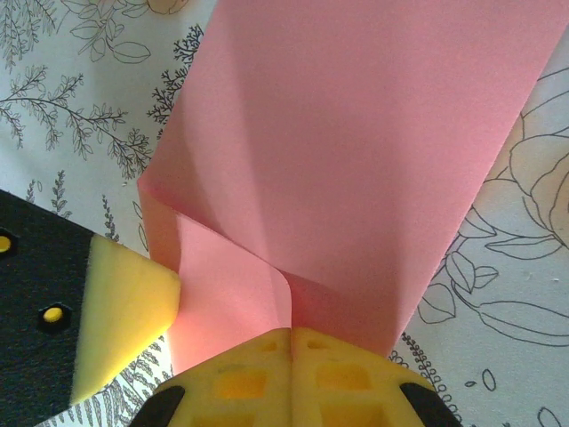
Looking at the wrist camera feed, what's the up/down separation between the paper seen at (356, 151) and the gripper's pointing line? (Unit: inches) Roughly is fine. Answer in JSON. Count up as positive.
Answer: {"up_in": 2}
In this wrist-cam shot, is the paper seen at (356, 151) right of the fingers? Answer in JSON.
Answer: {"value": true}
